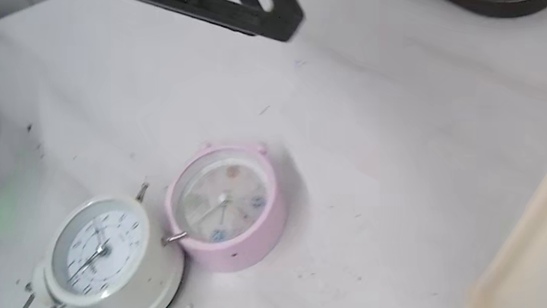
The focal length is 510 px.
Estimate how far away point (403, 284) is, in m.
0.349
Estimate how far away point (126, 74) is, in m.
0.508
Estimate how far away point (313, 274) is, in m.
0.362
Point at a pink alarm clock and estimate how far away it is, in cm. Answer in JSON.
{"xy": [226, 207], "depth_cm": 37.6}
